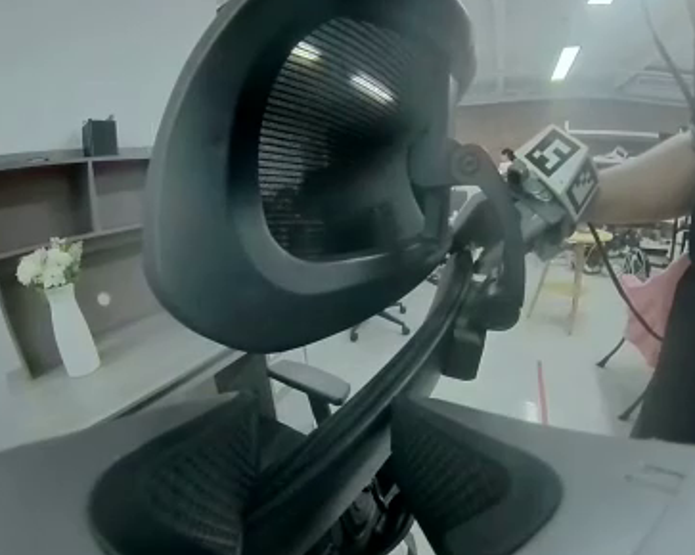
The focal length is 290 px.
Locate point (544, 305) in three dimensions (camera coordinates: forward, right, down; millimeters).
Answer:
(2483, 1862, 282)

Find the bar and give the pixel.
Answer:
(370,414)

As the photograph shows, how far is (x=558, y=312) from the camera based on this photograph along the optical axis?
2335 millimetres

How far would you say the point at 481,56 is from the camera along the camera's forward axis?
3.334 m

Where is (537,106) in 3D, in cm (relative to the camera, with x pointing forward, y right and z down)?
(414.9, 340.6, -294.4)

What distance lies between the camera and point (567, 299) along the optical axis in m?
2.549

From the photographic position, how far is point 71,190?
638 millimetres

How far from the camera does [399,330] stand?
229.4cm

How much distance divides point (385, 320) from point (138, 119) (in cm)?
216.8

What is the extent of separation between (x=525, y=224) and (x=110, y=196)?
110.5 cm

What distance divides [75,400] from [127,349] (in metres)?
0.253

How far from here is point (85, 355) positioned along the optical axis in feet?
1.906

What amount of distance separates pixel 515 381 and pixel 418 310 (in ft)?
3.810

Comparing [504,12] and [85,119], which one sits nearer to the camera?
[85,119]

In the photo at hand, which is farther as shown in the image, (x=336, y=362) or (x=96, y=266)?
(x=336, y=362)

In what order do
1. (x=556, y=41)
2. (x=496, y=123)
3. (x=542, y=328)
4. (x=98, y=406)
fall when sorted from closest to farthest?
(x=98, y=406) < (x=542, y=328) < (x=556, y=41) < (x=496, y=123)

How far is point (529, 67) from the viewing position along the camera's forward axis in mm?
3493

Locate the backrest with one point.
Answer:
(326, 134)

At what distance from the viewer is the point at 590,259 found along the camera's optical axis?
3.220 m
